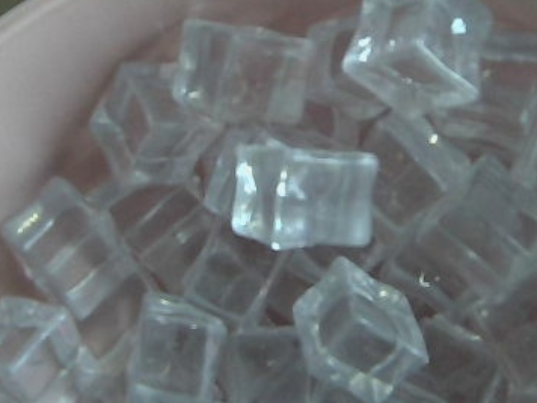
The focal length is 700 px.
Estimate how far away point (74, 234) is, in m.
0.164
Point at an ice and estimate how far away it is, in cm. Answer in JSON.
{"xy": [421, 29], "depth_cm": 14.0}
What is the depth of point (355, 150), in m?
0.158
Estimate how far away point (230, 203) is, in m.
0.160
